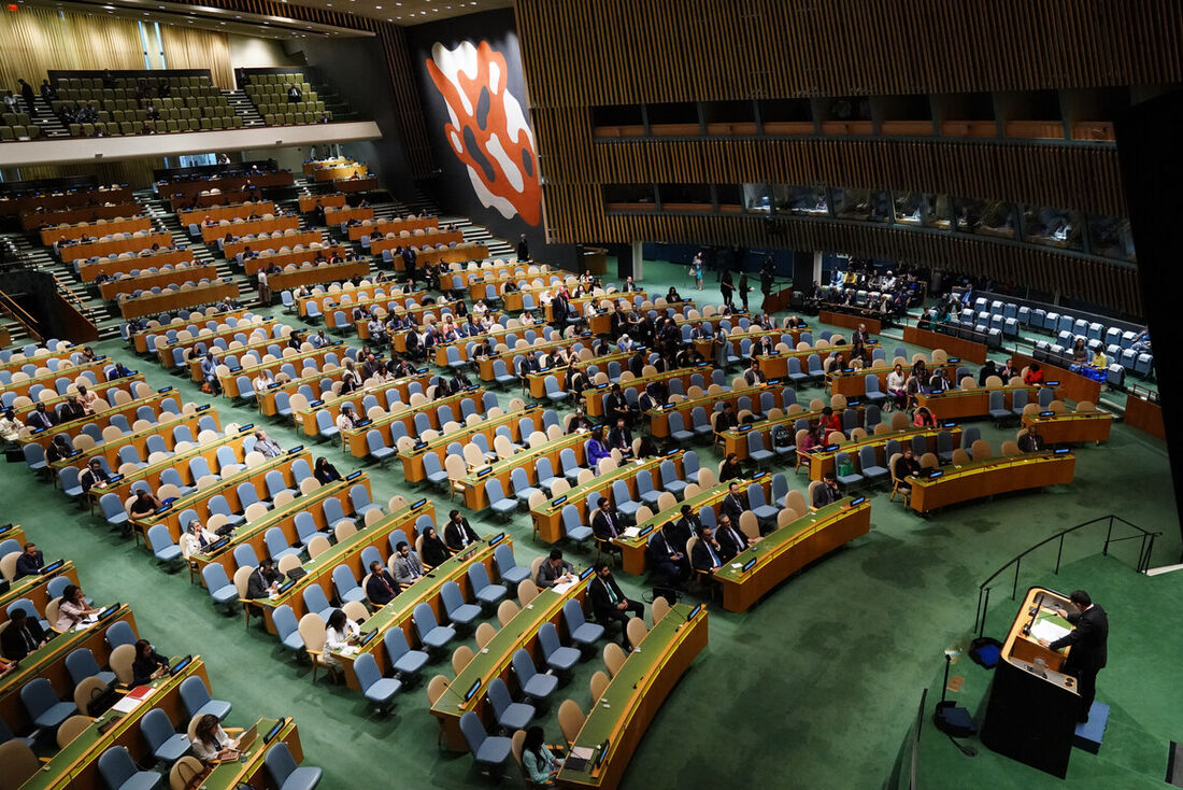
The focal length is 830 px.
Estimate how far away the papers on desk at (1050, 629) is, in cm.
731.6
